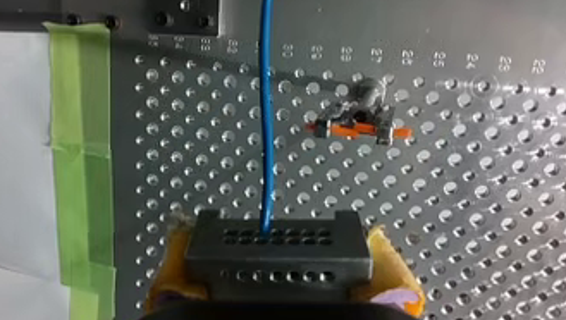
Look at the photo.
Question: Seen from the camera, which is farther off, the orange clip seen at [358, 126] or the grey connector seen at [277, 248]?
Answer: The orange clip.

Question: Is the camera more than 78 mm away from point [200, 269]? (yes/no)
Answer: Yes.

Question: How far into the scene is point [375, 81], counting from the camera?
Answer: 354 mm.

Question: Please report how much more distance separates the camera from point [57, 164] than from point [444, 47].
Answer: 73 mm.

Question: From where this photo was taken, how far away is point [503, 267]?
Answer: 364 mm.

